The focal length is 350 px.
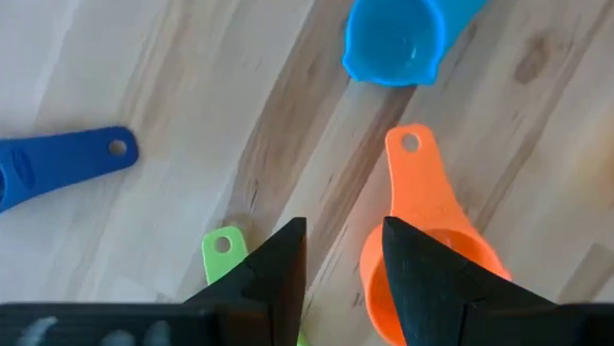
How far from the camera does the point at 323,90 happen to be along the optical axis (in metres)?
0.237

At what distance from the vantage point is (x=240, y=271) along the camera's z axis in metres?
0.070

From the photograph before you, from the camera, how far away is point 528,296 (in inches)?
2.37

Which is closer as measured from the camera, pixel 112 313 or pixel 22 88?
pixel 112 313

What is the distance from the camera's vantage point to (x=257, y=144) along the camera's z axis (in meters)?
0.243

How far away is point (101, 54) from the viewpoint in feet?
0.758

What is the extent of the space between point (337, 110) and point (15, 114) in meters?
0.218

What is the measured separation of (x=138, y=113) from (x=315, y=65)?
0.125 m

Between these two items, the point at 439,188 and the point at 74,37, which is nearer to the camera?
the point at 439,188

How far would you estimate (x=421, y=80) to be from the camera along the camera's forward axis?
0.677 ft

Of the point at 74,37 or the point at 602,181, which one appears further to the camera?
the point at 602,181

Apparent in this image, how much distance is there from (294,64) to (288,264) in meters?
0.185

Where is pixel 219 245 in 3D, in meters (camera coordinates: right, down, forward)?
(-0.059, 0.049, 0.236)

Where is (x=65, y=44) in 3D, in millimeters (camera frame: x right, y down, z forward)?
(-158, -84, 229)

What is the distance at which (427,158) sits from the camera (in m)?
0.201

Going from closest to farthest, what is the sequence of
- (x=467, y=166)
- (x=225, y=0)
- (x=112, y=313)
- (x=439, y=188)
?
1. (x=112, y=313)
2. (x=439, y=188)
3. (x=225, y=0)
4. (x=467, y=166)

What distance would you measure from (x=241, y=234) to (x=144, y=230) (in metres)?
0.070

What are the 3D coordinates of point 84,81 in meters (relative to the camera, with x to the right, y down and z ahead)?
(-0.148, -0.061, 0.234)

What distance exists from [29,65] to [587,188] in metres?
0.403

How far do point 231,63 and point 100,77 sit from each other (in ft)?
0.286

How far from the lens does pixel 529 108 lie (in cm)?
24.0

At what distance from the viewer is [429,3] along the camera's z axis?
0.203m

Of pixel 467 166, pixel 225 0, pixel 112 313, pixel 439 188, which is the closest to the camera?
pixel 112 313
